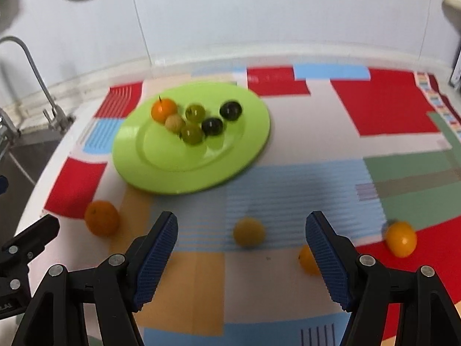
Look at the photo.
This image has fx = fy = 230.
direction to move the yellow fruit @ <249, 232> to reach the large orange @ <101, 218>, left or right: left
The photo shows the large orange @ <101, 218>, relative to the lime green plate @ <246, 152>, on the left.
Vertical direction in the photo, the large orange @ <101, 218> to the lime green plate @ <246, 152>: up.
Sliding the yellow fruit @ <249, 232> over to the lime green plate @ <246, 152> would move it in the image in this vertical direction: up.
